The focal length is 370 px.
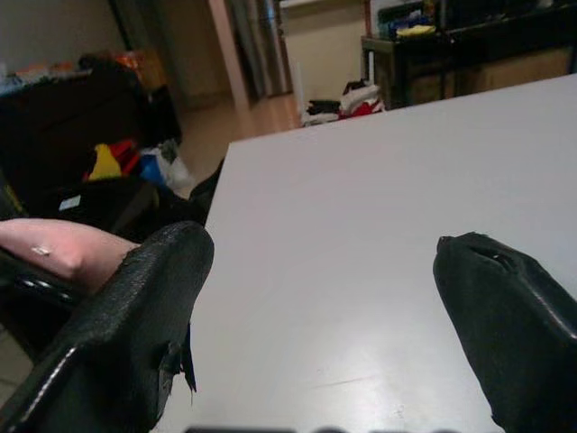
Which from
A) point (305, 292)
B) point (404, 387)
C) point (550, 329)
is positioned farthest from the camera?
point (305, 292)

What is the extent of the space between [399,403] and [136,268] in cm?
21.3

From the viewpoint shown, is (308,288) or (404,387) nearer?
(404,387)

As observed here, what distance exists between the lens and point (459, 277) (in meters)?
0.089

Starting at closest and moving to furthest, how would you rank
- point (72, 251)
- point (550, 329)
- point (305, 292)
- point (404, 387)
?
point (550, 329), point (404, 387), point (305, 292), point (72, 251)

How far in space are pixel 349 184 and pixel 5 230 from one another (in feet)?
1.997

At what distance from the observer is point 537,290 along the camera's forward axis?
0.067 m

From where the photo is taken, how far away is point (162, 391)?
73 millimetres

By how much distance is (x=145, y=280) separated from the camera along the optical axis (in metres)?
0.068

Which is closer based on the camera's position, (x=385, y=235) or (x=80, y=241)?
(x=385, y=235)

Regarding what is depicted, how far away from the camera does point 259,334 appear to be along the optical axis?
0.980 ft

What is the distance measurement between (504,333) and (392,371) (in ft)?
0.640

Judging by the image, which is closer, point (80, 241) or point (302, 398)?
point (302, 398)

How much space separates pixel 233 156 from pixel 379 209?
0.350m

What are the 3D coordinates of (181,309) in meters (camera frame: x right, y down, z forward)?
(-0.024, 0.021, 0.081)

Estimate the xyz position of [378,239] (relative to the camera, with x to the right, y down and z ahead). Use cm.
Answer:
(8.8, 2.4, 38.0)

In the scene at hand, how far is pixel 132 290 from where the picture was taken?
0.066m

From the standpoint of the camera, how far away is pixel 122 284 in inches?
2.65

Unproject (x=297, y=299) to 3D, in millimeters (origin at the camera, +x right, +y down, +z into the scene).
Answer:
(5, 74, 327)

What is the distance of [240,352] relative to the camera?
0.287 meters

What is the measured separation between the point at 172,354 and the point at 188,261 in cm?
2.1

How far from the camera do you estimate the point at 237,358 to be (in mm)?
282
